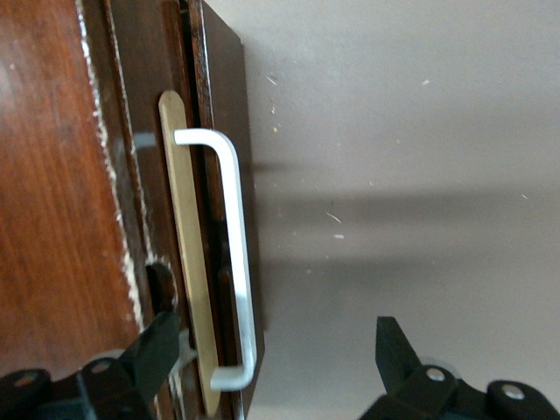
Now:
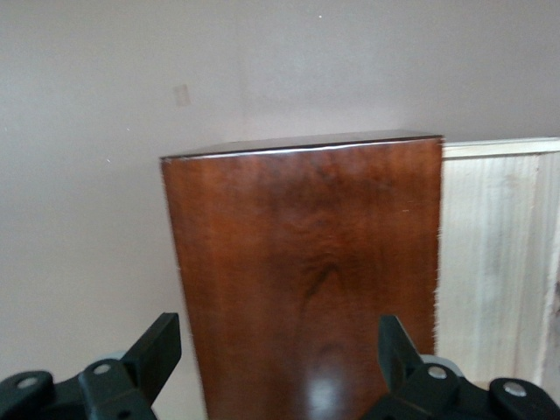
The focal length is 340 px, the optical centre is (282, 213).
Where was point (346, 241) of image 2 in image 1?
out of view
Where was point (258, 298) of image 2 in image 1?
out of view
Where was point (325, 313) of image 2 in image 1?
out of view
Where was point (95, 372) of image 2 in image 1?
on the gripper
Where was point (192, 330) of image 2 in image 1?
out of view
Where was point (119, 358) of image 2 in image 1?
on the gripper
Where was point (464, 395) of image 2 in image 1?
on the gripper
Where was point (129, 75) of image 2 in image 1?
out of view
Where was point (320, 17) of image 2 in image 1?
out of view
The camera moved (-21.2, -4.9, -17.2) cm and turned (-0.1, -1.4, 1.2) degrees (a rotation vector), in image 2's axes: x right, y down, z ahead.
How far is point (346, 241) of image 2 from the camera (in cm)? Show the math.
Match in image 1: out of view, so can't triangulate
Depth ≈ 31.9 cm
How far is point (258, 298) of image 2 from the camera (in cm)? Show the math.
Match in image 1: out of view, so can't triangulate
Depth ≈ 34.6 cm
